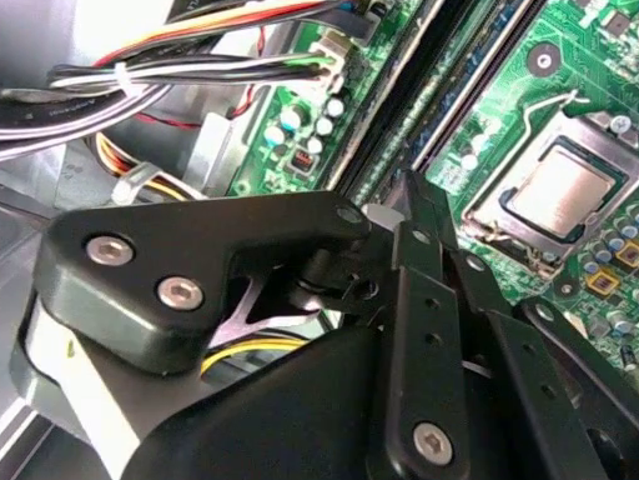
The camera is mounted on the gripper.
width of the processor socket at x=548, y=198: 6.5 centimetres
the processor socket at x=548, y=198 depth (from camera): 19.9 centimetres
